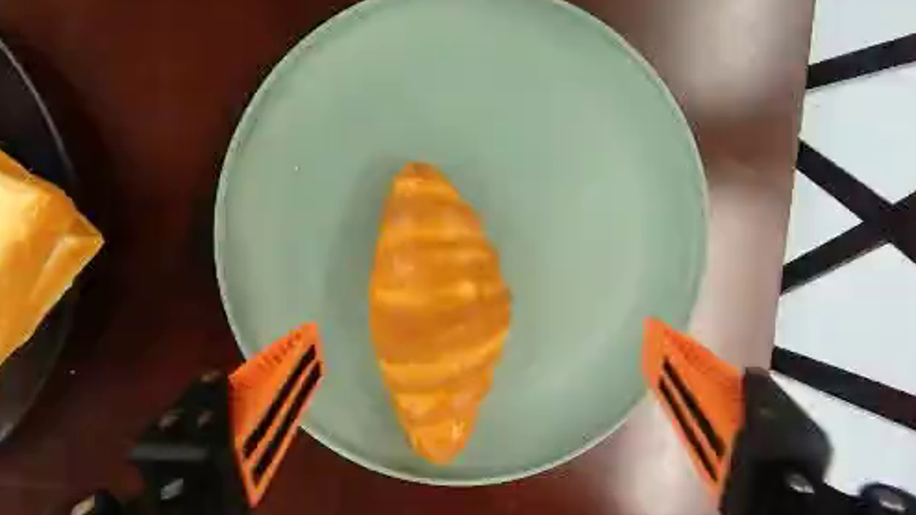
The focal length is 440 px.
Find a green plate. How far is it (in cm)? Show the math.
Position in the image: (594, 138)
Edge pixels: (329, 447), (586, 12)
Span in the image = sqrt((586 - 329)^2 + (447 - 12)^2) = 505 px
True span ≈ 25.4 cm
Distance from the camera = focal length * true span / span in the image = 440 * 25.4 / 505 = 22.1 cm
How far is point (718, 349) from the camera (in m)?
0.273
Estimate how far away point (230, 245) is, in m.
0.201
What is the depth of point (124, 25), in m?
0.203
